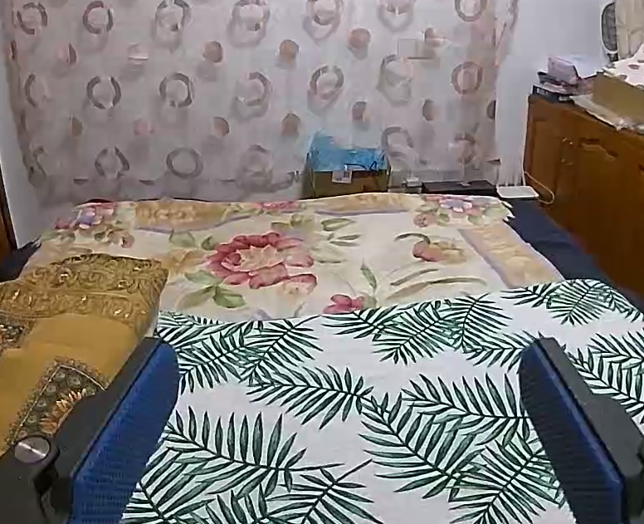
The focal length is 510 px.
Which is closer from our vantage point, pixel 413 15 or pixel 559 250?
pixel 559 250

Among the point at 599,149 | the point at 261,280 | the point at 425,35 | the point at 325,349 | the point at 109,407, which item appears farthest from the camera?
the point at 425,35

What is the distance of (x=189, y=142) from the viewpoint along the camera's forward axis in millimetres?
2090

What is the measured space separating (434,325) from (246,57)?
1765mm

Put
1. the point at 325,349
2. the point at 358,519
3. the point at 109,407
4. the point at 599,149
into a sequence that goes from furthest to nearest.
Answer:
the point at 599,149, the point at 325,349, the point at 358,519, the point at 109,407

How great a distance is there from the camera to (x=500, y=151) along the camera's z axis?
2281mm

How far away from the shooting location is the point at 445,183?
2.215 meters

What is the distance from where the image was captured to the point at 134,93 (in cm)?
196.9

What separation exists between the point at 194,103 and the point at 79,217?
34.78 inches

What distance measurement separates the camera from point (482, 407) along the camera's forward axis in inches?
15.93

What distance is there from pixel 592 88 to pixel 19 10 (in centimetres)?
244.4

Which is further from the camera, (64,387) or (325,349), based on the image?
(325,349)

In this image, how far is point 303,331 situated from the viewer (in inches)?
19.87

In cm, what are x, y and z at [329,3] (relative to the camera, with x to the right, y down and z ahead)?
(2.4, -105.0, 191.4)

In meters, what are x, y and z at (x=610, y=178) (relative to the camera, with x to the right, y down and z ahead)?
(1.077, -0.296, 1.688)

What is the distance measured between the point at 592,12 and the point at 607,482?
8.614 feet

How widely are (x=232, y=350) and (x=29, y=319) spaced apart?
0.196 metres

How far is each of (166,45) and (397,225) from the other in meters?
1.254

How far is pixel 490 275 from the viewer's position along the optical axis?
113.7 cm

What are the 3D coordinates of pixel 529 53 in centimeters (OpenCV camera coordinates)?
(95.3, -94.8, 209.1)

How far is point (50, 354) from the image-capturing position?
1.217 feet

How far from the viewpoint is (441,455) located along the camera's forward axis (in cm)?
36.2
